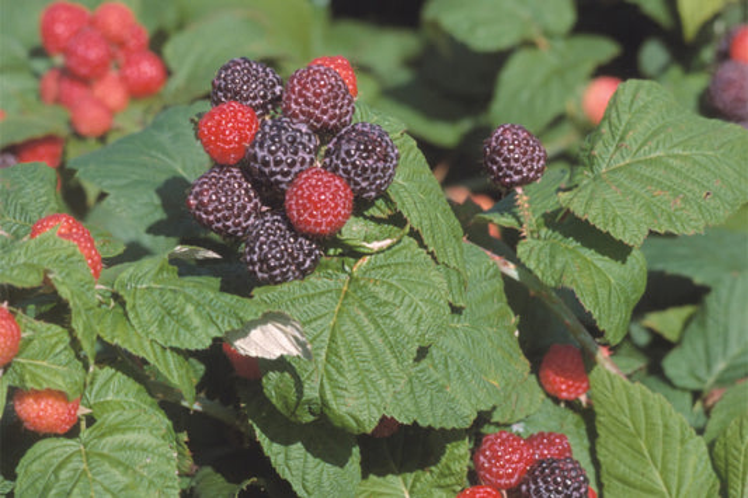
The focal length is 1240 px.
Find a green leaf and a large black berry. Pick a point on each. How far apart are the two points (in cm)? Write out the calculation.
Green leaf: at (365, 327), depth ≈ 24.1 cm
Large black berry: at (362, 159), depth ≈ 23.6 cm
Gap across the image ≈ 3.2 cm
Depth gap = 24.1 - 23.6 = 0.5 cm
Total distance = √(gap across the image² + depth gap²) = √(3.2² + 0.5²) = 3.2 cm
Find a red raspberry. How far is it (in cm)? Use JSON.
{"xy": [319, 202], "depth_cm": 23.2}
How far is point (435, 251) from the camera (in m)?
0.25
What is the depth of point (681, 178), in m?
0.27
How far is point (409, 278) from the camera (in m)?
0.25
